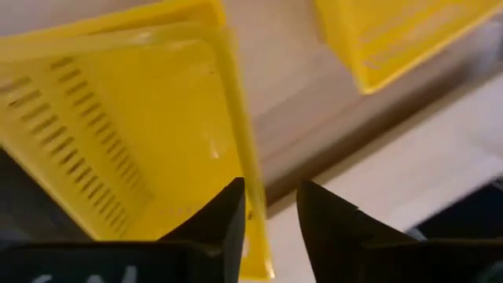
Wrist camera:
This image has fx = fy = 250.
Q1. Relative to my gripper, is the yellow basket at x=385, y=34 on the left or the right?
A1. Right

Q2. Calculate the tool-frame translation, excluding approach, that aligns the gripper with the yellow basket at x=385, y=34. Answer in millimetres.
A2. Right: 95 mm, up: 65 mm

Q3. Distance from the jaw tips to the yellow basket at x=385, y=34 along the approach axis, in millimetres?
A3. 118 mm

